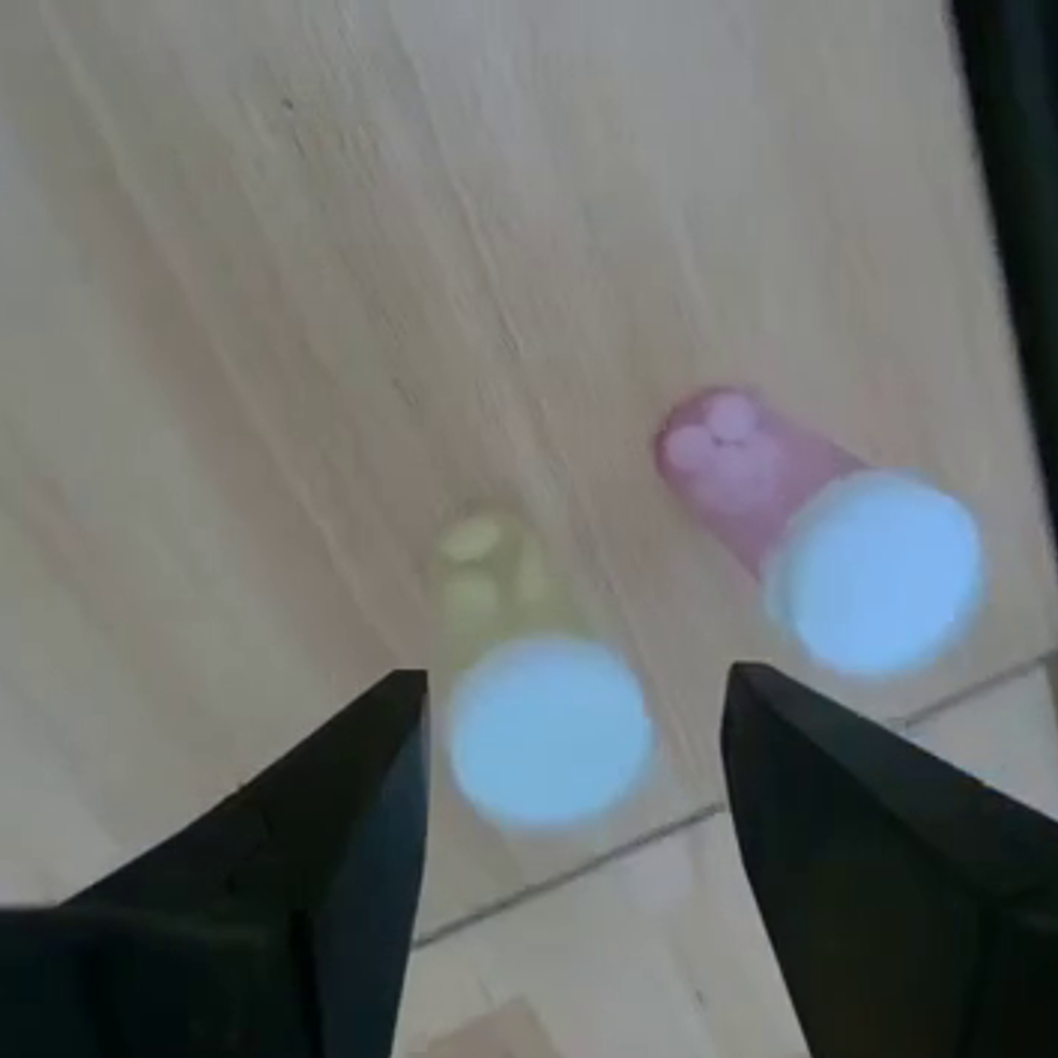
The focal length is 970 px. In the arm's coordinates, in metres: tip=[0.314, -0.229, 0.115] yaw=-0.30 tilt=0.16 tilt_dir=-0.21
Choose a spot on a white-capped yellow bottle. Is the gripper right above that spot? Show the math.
White-capped yellow bottle: at (545, 727)
Going straight down, the gripper lands at: (550, 659)
Gap right in the picture ≈ -0.001 m
Gap up in the picture ≈ -0.010 m
Picture right, in the arm's axes = (cos(yaw), sin(yaw)) = (cos(-0.30), sin(-0.30)) = (0.955, -0.296)
Picture up, in the arm's axes = (-sin(yaw), cos(yaw)) = (0.296, 0.955)
Move = gap right * picture right + gap up * picture up = -0.001 * (0.955, -0.296) + (-0.010) * (0.296, 0.955) = (-0.004, -0.009) m
Goal = tip + move = (0.314, -0.229) + (-0.004, -0.009) = (0.310, -0.238) m
Distance to move = sqrt((-0.004)^2 + (-0.009)^2) = 0.010 m
Lined up (within 0.02 m)? 0.010 < 0.02, so yes
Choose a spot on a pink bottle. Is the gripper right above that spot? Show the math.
Pink bottle: at (871, 569)
Going straight down, the gripper lands at: (550, 659)
Gap right in the picture ≈ 0.039 m
Gap up in the picture ≈ 0.011 m
Picture right, in the arm's axes = (cos(yaw), sin(yaw)) = (cos(-0.30), sin(-0.30)) = (0.955, -0.296)
Picture up, in the arm's axes = (-sin(yaw), cos(yaw)) = (0.296, 0.955)
Move = gap right * picture right + gap up * picture up = 0.039 * (0.955, -0.296) + 0.011 * (0.296, 0.955) = (0.041, -0.001) m
Goal = tip + move = (0.314, -0.229) + (0.041, -0.001) = (0.355, -0.230) m
Distance to move = sqrt(0.041^2 + (-0.001)^2) = 0.041 m
Lined up (within 0.02 m)? 0.041 >= 0.02, so no
